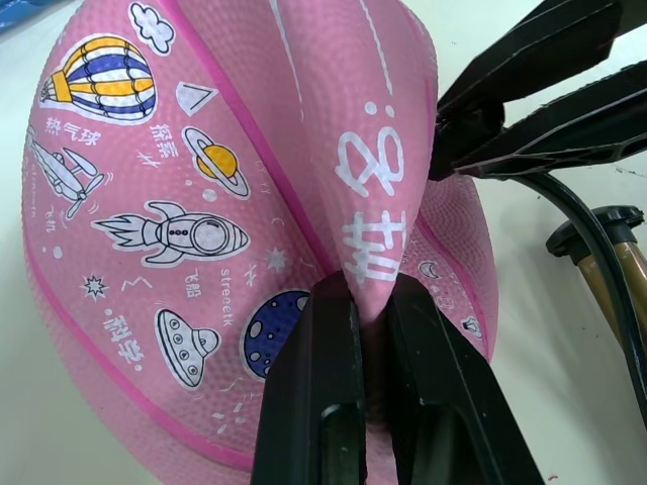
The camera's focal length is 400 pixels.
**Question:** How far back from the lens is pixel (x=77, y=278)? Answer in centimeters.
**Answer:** 9

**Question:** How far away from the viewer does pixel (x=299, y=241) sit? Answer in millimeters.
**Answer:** 104

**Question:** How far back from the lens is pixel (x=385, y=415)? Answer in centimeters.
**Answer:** 7

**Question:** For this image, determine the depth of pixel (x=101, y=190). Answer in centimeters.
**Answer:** 9

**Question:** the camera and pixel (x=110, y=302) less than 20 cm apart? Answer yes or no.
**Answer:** yes

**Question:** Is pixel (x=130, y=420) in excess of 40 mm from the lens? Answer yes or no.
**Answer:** yes

